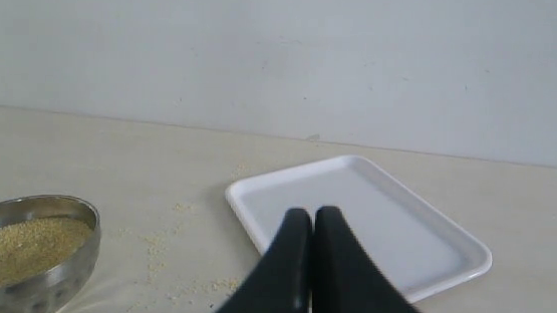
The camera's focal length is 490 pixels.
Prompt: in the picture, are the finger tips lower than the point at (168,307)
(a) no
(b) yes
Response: a

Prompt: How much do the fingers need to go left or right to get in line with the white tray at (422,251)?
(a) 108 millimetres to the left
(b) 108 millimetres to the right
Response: b

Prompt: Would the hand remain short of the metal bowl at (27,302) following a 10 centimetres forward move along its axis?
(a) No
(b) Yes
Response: b

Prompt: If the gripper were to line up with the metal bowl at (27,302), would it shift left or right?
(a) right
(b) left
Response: b

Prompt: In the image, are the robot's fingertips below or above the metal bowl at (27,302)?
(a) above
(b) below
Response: a

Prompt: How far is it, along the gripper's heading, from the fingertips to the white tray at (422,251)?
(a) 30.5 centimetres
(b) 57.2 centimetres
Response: a

